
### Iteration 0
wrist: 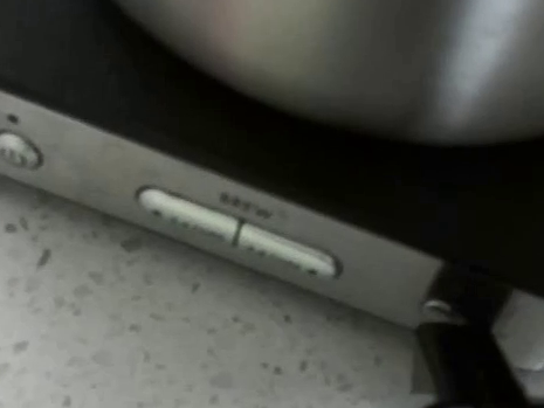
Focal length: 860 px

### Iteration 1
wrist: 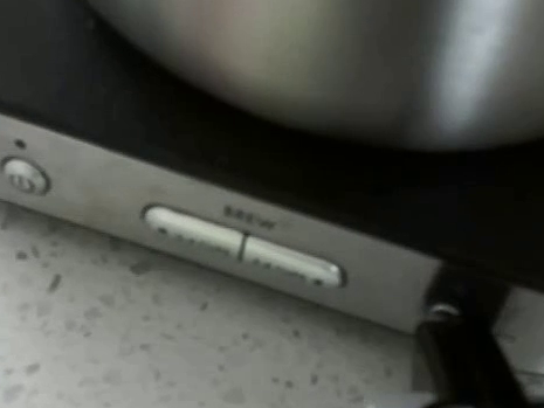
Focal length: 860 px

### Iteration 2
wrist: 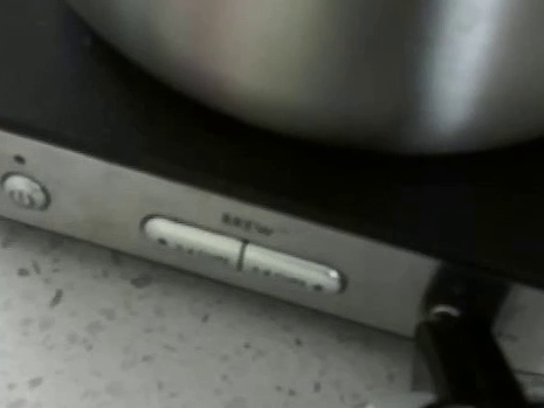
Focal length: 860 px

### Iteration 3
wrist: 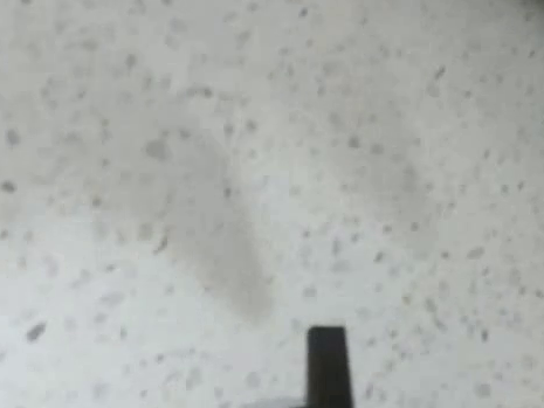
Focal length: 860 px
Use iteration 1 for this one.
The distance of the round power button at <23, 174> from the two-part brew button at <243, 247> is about 4.5 cm.
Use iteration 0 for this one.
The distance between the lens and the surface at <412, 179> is 16.0 cm.
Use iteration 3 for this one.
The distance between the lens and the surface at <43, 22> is 19.4 cm.
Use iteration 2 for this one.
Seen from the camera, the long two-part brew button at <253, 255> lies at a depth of 16.6 cm.
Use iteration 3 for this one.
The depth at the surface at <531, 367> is 20.1 cm.
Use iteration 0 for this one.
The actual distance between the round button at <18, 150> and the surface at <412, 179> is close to 7.4 cm.
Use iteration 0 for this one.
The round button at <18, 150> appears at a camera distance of 16.6 cm.
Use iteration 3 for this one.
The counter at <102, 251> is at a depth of 18.2 cm.
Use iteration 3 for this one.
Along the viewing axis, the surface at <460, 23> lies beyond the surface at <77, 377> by 5.4 cm.
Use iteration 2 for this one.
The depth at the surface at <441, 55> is 15.0 cm.
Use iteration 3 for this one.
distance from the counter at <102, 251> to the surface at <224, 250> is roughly 2.6 cm
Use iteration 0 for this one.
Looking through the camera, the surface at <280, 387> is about 17.0 cm away.
